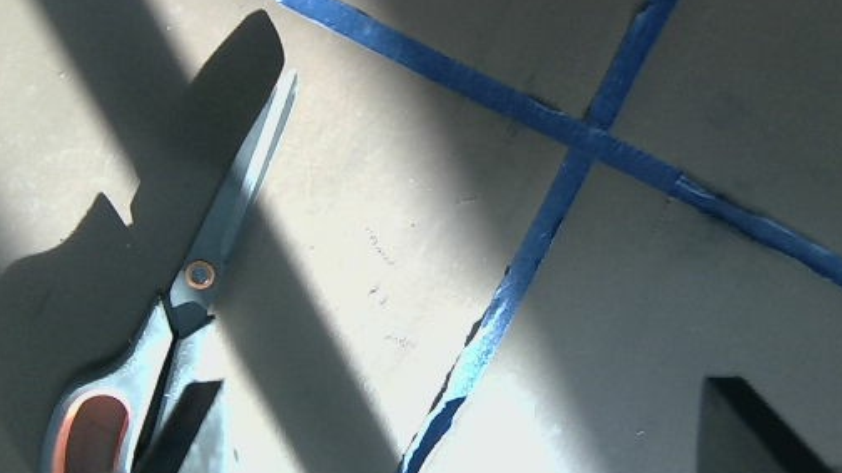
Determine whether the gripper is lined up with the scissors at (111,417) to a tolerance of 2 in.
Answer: no
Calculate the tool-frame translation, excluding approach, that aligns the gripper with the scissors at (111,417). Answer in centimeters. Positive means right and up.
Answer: (-12.6, -6.9)
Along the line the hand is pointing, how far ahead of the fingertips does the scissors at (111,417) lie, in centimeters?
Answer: 12.0
